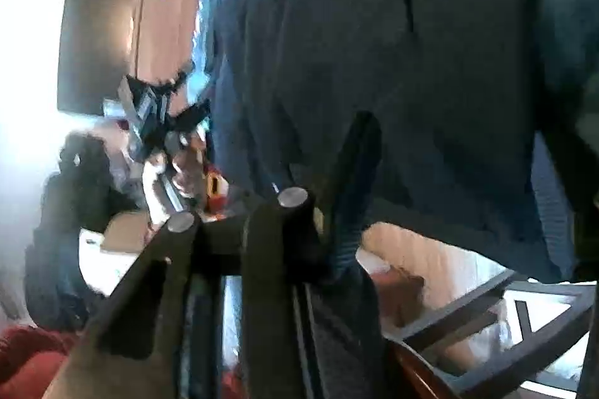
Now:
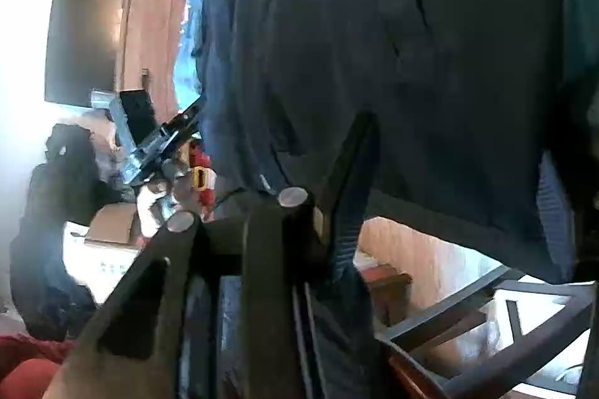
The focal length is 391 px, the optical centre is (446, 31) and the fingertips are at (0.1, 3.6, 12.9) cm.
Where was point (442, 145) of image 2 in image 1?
[437, 149]
